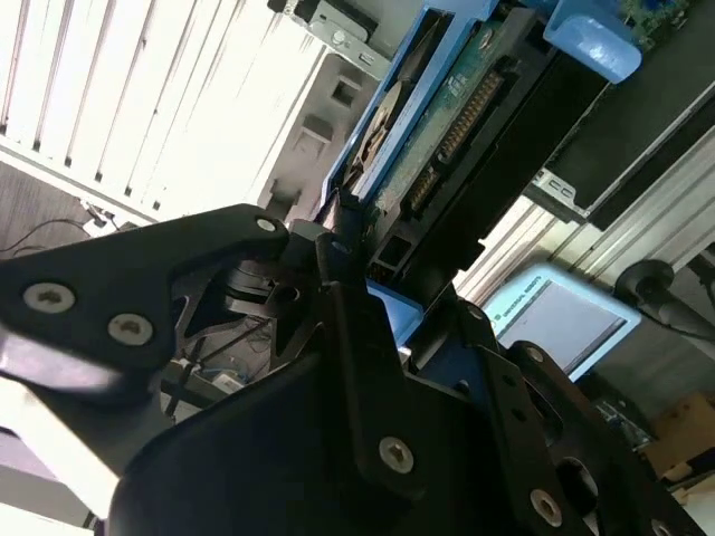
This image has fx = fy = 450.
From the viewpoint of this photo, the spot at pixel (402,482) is 6 cm away.
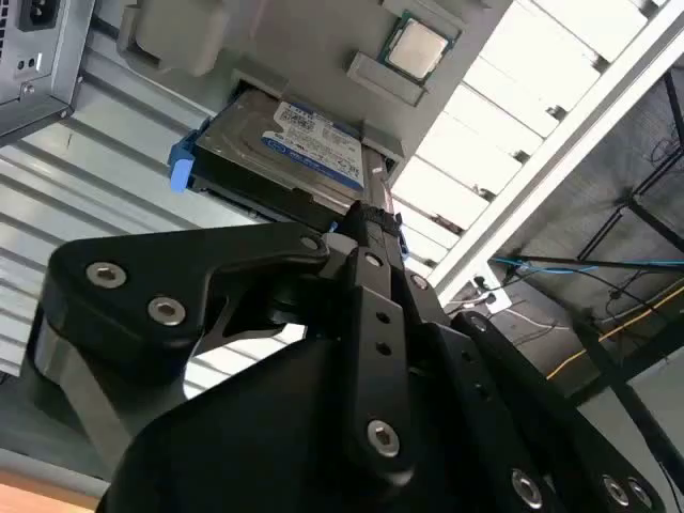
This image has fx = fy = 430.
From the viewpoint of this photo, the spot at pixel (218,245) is 9 cm away.
